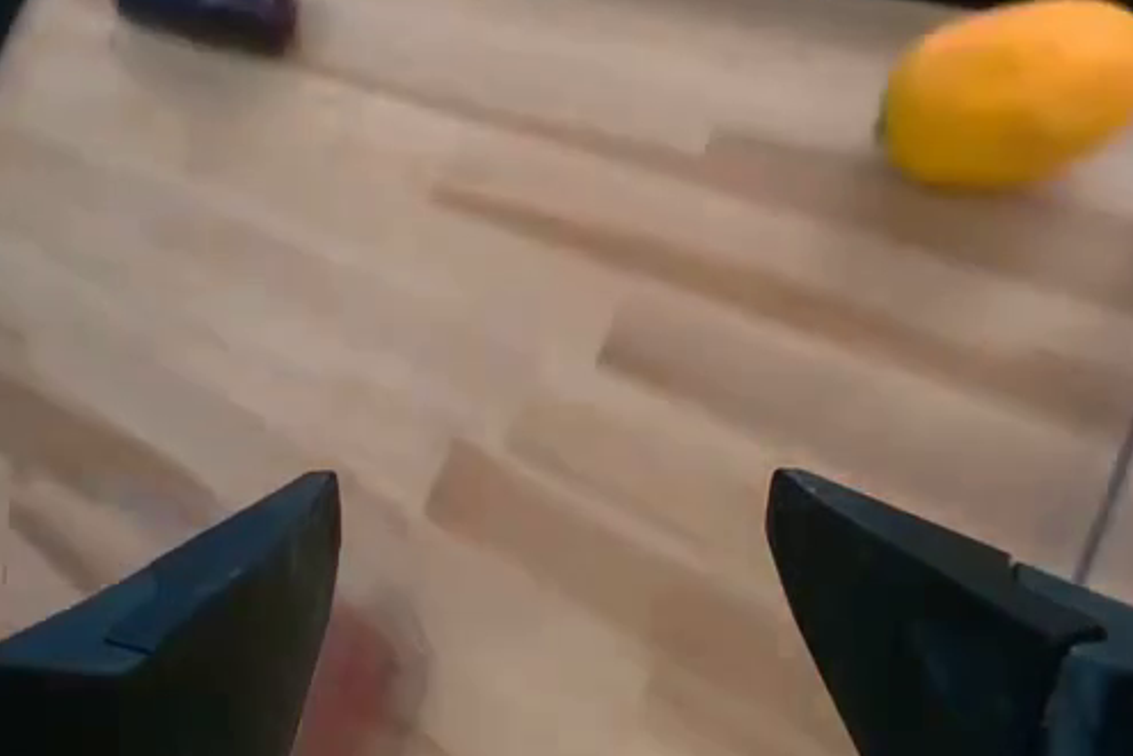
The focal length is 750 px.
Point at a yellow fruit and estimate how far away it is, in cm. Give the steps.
Location: (1038, 74)
Edge pixels: (1004, 9), (1046, 177)
Size in pixels = sqrt((1046 - 1004)^2 + (177 - 9)^2) = 173 px
Real size: about 5.5 cm
Depth = focal length * real size / size in pixels = 750 * 5.5 / 173 = 23.8 cm
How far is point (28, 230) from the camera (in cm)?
48.0
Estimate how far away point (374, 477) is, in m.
0.345
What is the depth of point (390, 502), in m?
0.339
